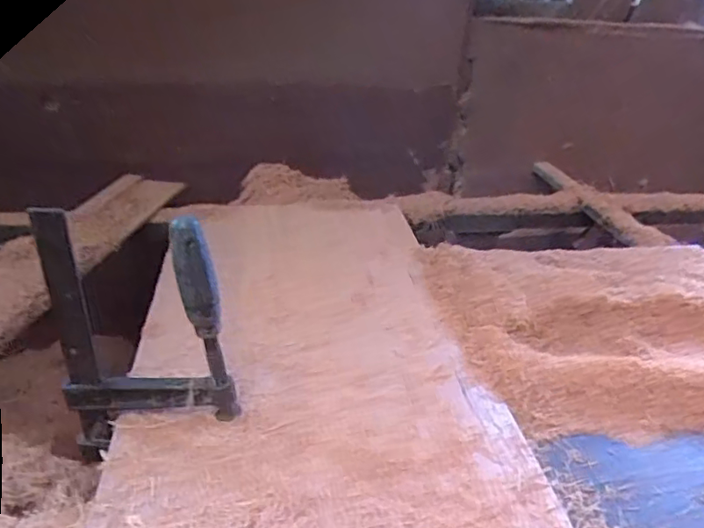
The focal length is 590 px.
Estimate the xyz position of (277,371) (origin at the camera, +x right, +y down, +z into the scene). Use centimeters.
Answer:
(-8.3, 12.1, 66.5)

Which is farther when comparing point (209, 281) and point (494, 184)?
point (494, 184)

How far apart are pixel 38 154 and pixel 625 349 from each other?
1484 mm

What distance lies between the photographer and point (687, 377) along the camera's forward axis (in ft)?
2.19

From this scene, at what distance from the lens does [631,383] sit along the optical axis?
66.5cm

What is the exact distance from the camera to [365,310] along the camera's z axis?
783 mm

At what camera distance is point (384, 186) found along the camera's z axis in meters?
1.59

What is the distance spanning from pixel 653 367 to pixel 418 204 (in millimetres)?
685

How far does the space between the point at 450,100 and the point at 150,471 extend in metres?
1.23

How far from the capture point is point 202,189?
181.5cm

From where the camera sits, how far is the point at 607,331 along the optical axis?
0.77m

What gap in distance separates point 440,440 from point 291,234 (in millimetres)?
529

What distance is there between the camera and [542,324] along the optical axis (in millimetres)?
775

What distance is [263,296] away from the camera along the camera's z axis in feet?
2.68

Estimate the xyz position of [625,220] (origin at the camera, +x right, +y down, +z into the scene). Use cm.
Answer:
(55.2, -8.8, 119.7)

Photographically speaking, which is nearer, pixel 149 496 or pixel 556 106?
pixel 149 496

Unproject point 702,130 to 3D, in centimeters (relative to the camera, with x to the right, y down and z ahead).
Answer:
(102.3, -39.0, 172.7)

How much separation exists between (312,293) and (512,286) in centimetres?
27.9

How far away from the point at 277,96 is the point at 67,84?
478 millimetres

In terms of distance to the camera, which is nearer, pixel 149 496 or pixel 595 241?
pixel 149 496

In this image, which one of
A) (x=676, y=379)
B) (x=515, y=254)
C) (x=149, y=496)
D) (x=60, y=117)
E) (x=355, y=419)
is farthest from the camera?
(x=60, y=117)

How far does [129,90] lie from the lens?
1403 millimetres

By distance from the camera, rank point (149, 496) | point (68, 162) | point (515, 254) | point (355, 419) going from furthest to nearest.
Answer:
point (68, 162)
point (515, 254)
point (355, 419)
point (149, 496)
